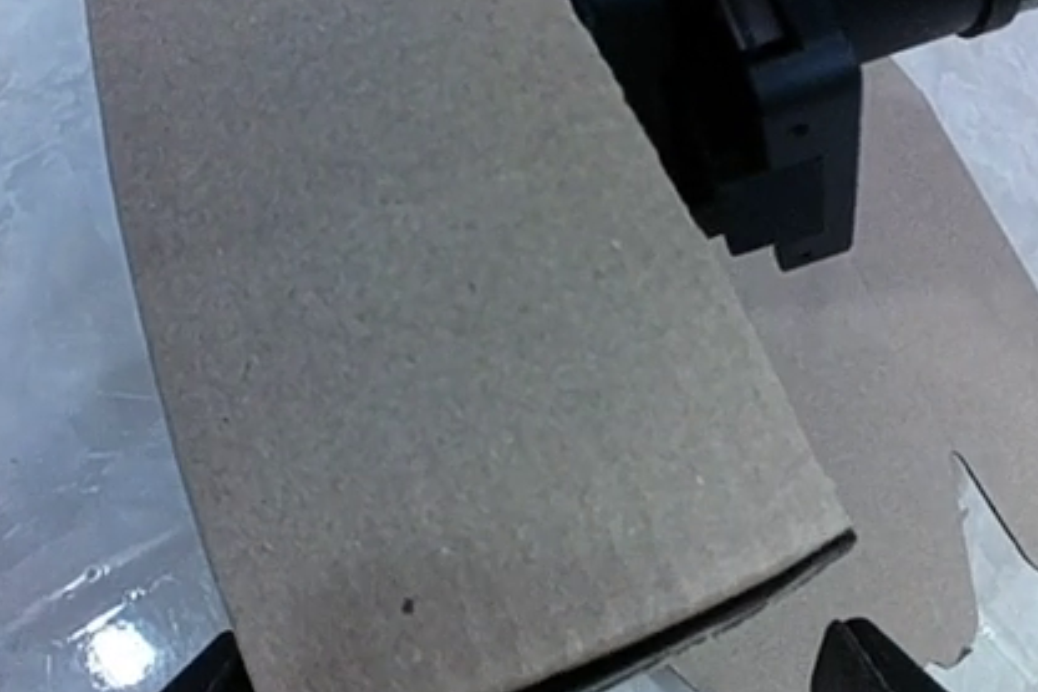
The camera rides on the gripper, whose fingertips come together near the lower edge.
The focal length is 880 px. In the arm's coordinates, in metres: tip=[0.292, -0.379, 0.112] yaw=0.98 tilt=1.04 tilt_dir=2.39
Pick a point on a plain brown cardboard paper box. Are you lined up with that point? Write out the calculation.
Plain brown cardboard paper box: at (494, 454)
Spot straight below the gripper: (543, 673)
Error right in the image ~ -0.012 m
Error up in the image ~ 0.017 m
Image right, in the arm's axes = (cos(yaw), sin(yaw)) = (cos(0.98), sin(0.98)) = (0.557, 0.830)
Image up, in the arm's axes = (-sin(yaw), cos(yaw)) = (-0.830, 0.557)
Move = error right * image right + error up * image up = -0.012 * (0.557, 0.830) + 0.017 * (-0.830, 0.557) = (-0.021, 0.000) m
Target = tip + move = (0.292, -0.379) + (-0.021, 0.000) = (0.271, -0.379) m
Distance to move = sqrt((-0.021)**2 + 0.000**2) = 0.021 m
Lined up (within 0.02 m)? 0.021 >= 0.02, so no
